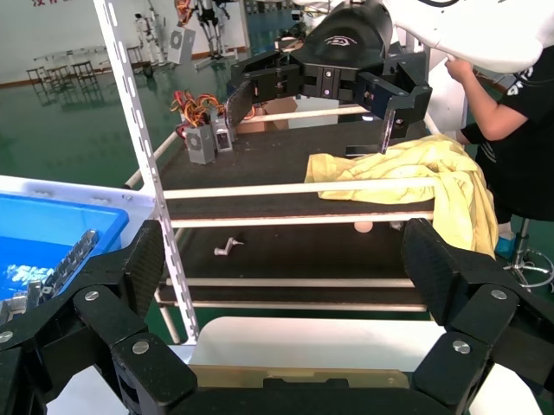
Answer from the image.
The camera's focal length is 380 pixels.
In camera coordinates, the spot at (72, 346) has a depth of 97 millimeters.
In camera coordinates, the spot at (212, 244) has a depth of 1695 millimeters.
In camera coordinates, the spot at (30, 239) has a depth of 574 millimeters.
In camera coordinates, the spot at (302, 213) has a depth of 1183 millimeters.
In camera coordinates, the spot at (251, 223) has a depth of 1210 millimeters.
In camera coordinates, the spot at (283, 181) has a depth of 1347 millimeters.
